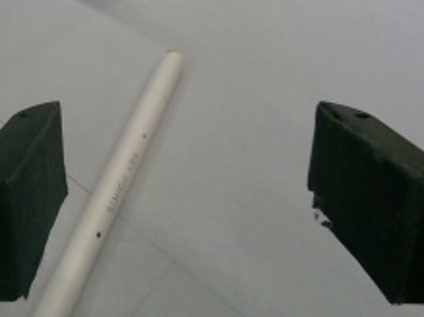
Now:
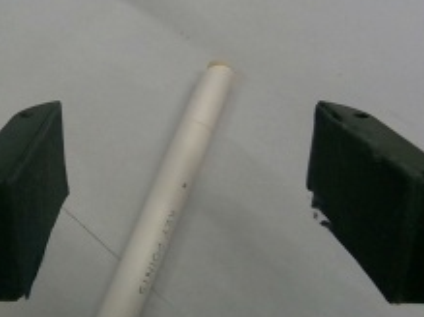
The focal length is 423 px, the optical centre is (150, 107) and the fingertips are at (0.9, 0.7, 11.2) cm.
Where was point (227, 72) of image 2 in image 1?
[179, 56]
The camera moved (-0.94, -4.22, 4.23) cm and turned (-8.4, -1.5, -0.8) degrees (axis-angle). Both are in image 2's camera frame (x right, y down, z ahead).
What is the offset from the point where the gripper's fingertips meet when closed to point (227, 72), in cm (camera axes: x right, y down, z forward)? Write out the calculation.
Match in image 1: (179, 56)
Lens distortion: small
Corrected for the turn = (179, 56) rotated by (8.4, 1.5, 0.8) degrees = (192, -8)
Shift in y = -8 - 72 = -80 px
Pixels from centre = -8 - 107 = -115 px
Depth = (focal length × move down - pixels from centre × move ahead) / shift = (423 × (-4.22) - (-115) × 4.23) / (-80) = (-1785.06 - (-486.45)) / (-80) = -1298.61 / (-80) = 16.2 cm
Right of the camera = (x - centre x) × depth / focal length = (227 - 150) × 16.2 / 423 = 2.9 cm
Down from the camera = (y - centre y) × depth / focal length = (72 - 107) × 16.2 / 423 = -1.3 cm
Offset = (right, down, depth) - fingertips = (2.9, -1.3, 16.2) - (0.9, 0.7, 11.2) = (2.0, -2.0, 5.0) cm
Between the fingers? no
